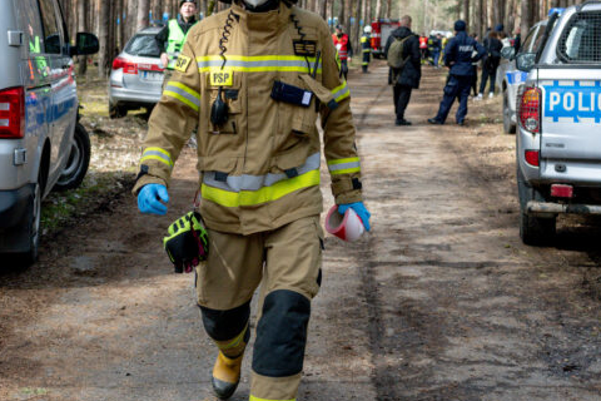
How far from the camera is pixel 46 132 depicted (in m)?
7.47

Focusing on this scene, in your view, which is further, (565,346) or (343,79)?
(565,346)

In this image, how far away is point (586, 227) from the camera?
9389 millimetres

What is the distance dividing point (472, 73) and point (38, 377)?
52.9ft

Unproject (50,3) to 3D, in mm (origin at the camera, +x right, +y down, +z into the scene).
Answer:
(-2141, -1686, 8532)

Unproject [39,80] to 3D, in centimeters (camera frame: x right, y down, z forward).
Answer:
(-185, -84, 707)

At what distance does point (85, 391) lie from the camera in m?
4.77

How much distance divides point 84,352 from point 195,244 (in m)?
1.65

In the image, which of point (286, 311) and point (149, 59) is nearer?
point (286, 311)

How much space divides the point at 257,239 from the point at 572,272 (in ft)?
13.4

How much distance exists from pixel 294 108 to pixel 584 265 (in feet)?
14.8

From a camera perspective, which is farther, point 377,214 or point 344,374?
point 377,214

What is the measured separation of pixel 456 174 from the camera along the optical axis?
41.4 feet

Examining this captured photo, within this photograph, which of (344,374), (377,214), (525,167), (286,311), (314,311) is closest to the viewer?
(286,311)

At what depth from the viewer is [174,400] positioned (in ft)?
15.4

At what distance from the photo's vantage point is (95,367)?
202 inches

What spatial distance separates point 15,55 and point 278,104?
2.92m

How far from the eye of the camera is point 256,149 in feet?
13.1

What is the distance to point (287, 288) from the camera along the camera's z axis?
393 cm

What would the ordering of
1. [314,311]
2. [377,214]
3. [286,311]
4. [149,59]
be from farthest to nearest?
[149,59] → [377,214] → [314,311] → [286,311]

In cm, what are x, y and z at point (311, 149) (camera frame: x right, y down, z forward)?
(4, -21, 415)

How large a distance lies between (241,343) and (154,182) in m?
0.93

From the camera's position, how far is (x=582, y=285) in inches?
285
